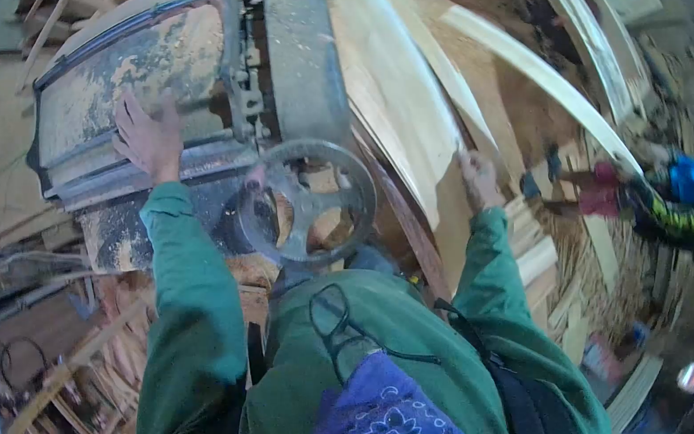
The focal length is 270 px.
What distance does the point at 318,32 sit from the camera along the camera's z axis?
38.2 centimetres

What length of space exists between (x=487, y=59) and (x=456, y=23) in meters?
0.461

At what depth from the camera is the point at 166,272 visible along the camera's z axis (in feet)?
0.993

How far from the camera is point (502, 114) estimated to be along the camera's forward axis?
4.304 feet

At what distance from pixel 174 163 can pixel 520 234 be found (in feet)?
4.450

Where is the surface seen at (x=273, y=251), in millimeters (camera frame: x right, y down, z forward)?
(-122, 58, 443)

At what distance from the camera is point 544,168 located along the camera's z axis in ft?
4.726

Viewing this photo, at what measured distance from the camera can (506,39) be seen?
2.698 ft

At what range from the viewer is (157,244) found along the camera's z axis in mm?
315

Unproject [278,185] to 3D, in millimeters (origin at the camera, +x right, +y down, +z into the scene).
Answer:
(-105, -48, 410)

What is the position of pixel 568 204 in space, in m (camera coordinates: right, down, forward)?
(1.569, -0.068, 1.463)

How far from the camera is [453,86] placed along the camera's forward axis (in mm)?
1206

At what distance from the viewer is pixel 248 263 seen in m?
1.208

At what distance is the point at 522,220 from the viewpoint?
1128 mm

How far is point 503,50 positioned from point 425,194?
0.822 m
